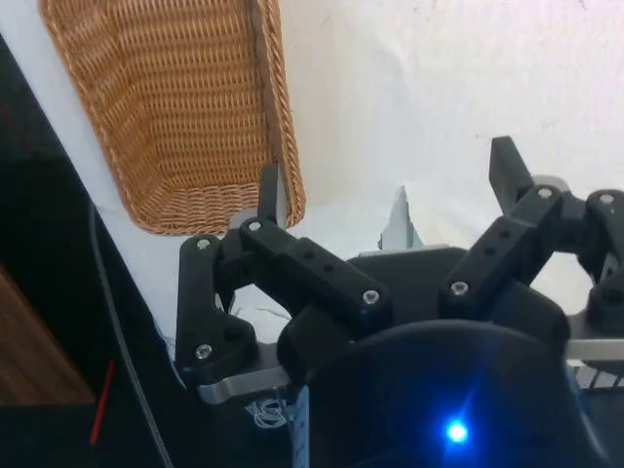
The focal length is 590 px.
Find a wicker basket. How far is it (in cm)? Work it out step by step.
Position in the image: (175, 97)
Endpoints: (90, 123), (286, 96)
Size in the image = √((286 - 90)² + (123 - 96)²) = 198 px
Real size ≈ 18.7 cm
Depth = focal length × real size / size in the image = 590 × 18.7 / 198 = 55.7 cm
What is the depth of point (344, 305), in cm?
13.8
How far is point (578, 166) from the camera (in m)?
0.669
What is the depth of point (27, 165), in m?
1.565
